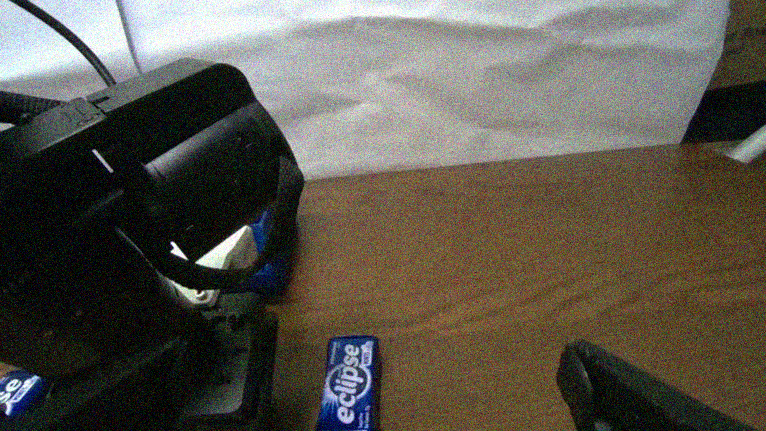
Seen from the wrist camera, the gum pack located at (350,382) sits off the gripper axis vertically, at 14.7 centimetres down.
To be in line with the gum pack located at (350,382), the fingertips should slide 2.3 centimetres to the left.
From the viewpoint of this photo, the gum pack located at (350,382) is 26.3 centimetres away.
